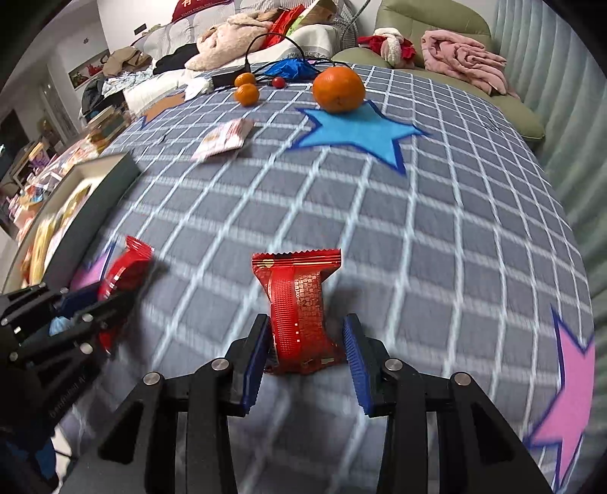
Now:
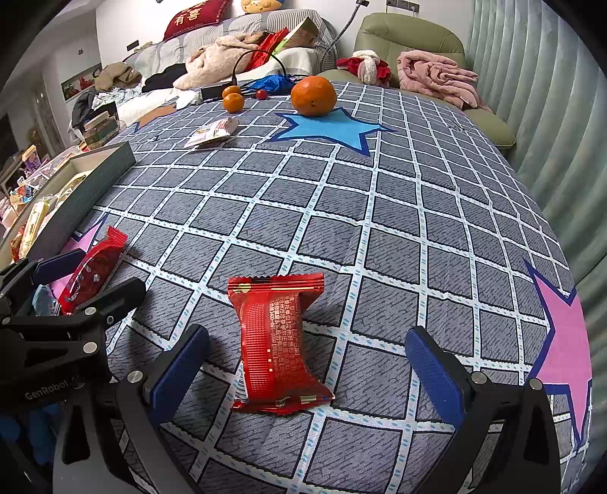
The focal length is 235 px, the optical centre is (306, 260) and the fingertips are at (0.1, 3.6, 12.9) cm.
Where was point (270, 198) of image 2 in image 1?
[293, 238]
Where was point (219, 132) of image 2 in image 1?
[230, 140]
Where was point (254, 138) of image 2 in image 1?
[272, 146]
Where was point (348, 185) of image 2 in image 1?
[382, 221]
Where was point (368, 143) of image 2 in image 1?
[403, 153]
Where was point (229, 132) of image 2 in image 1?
[243, 137]
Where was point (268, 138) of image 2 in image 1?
[288, 146]
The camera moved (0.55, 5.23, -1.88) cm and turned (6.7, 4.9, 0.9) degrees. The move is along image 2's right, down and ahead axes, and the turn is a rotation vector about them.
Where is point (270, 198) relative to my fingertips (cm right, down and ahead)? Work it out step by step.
Same point in image 1: (293, 238)
Lens distortion: small
Corrected for the turn = (293, 238) rotated by (-6.7, -4.9, -0.9) degrees = (273, 266)
Disparity in y = 266 - 198 = 68 px
Pixels from centre = 266 - 260 = 6 px
Depth = (focal length · move down - pixels from centre · move ahead) / disparity = (235 · 5.23 - 6 · (-1.88)) / 68 = (1229.05 - (-11.28)) / 68 = 1240.33 / 68 = 18.2 cm
Right of the camera = (x - centre x) · depth / focal length = (270 - 306) · 18.2 / 235 = -2.8 cm
Down from the camera = (y - centre y) · depth / focal length = (198 - 260) · 18.2 / 235 = -4.8 cm
Offset = (right, down, depth) - fingertips = (-2.8, -4.8, 18.2) - (0.1, 3.6, 12.9) = (-2.9, -8.4, 5.3) cm
If I closed now, would that point be between the fingertips? no
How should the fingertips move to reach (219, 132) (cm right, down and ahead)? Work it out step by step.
Same point in image 1: (230, 140)
Lens distortion: too large to triangulate
Depth by eye ≈ 22.2 cm
Right of the camera ≈ -9.8 cm
Down from the camera ≈ -14.3 cm
Offset = (right, down, depth) - fingertips = (-9.8, -14.3, 22.2) - (0.1, 3.6, 12.9) = (-9.9, -17.9, 9.3) cm
If I closed now, would that point be between the fingertips? no
